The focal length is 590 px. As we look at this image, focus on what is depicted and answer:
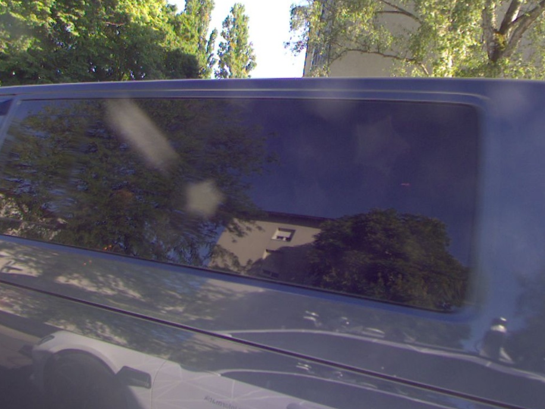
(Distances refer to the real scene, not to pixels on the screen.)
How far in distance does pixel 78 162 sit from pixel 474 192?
60.7 inches

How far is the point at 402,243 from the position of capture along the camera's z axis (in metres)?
1.66

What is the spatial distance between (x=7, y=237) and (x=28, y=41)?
3496cm

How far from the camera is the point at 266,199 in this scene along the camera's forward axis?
186 cm

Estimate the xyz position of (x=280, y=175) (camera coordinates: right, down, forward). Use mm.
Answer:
(24, -86, 1830)

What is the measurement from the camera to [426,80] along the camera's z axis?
166 centimetres

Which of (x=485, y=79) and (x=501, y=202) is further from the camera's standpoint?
(x=485, y=79)

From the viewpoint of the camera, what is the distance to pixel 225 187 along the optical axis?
6.30ft

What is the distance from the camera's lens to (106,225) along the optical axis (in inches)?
106

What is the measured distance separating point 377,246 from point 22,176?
1.71 meters

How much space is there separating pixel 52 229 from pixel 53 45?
126 ft

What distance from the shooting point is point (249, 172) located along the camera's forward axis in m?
1.93

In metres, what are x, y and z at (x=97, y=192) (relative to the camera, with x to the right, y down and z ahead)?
(-0.86, -0.06, 2.89)

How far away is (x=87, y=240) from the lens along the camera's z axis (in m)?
2.57

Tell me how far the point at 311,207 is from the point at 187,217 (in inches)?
15.6

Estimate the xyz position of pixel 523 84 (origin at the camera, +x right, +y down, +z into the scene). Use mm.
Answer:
(663, -307, 1555)

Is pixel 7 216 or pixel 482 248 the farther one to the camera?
pixel 7 216

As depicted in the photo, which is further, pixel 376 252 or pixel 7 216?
pixel 7 216

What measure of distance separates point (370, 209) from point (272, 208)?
0.34 metres

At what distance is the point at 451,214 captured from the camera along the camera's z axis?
1.53m

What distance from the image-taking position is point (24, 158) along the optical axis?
101 inches

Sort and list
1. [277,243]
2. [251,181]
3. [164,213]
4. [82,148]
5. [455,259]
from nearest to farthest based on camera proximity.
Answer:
[455,259], [277,243], [251,181], [164,213], [82,148]

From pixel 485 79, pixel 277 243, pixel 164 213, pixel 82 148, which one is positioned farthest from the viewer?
pixel 82 148
